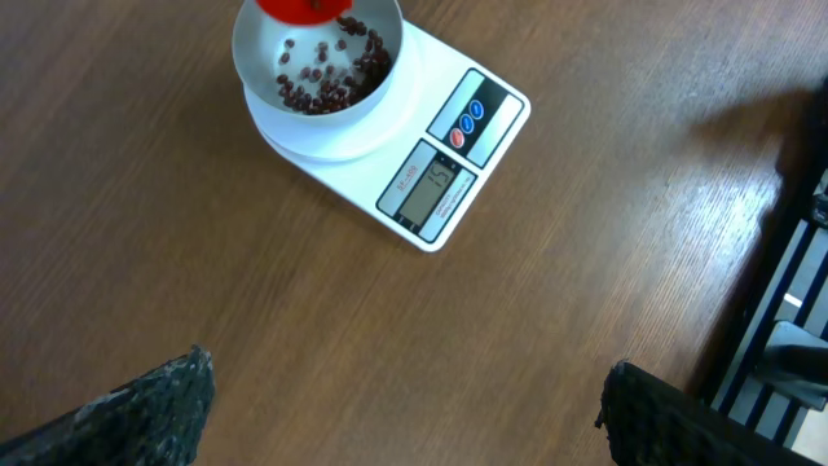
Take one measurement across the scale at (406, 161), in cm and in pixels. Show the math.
True span ≈ 15.2 cm
Edge pixels: (331, 187), (431, 37)
Apparent span = √((431 - 331)² + (187 - 37)²) = 180 px
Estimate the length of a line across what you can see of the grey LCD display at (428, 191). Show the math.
True span ≈ 5.0 cm
Edge pixels: (410, 219), (445, 167)
Apparent span = √((445 - 410)² + (219 - 167)²) = 63 px
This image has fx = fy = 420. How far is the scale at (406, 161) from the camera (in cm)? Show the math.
Depth = focal length × true span / apparent span = 420 × 15.2 / 180 = 35.5 cm
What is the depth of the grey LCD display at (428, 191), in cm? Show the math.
Depth = focal length × true span / apparent span = 420 × 5.0 / 63 = 33.3 cm
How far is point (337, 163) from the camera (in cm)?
33.4
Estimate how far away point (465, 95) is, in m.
0.343
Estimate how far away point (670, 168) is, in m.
0.347
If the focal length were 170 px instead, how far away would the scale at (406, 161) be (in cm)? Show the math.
Depth = focal length × true span / apparent span = 170 × 15.2 / 180 = 14.4 cm
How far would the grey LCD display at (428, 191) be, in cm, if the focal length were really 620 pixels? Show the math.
Depth = focal length × true span / apparent span = 620 × 5.0 / 63 = 49.2 cm
